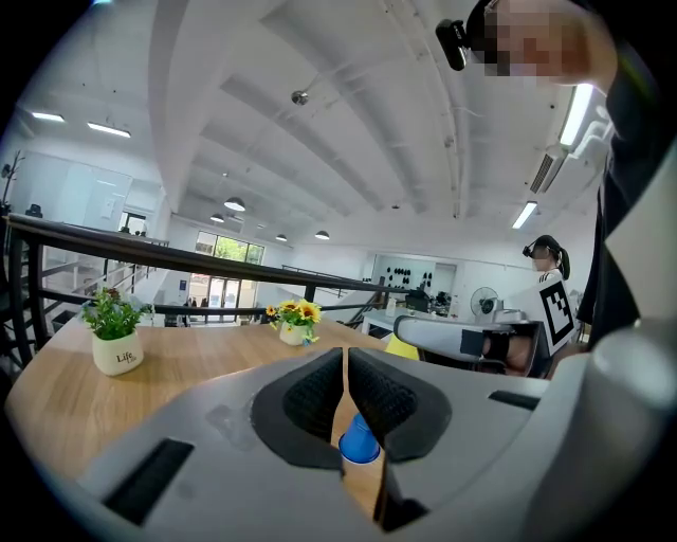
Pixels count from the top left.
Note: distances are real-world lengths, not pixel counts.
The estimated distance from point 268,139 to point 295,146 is 2.1 ft.
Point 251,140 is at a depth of 9.1 ft.
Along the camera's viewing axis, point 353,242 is 20.2 ft out.
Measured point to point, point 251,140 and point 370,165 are 9.5 ft apart.
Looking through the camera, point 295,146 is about 10.0 ft away.
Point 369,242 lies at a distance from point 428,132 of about 13.3 ft.
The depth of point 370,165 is 11.3 ft.
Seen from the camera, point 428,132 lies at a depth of 6.7 ft.
